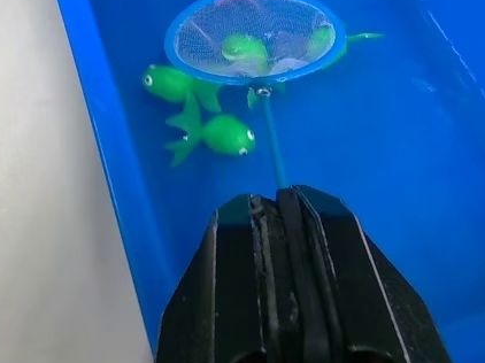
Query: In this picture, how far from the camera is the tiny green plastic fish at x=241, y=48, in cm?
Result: about 19 cm
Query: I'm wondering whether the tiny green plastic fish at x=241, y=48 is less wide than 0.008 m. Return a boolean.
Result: false
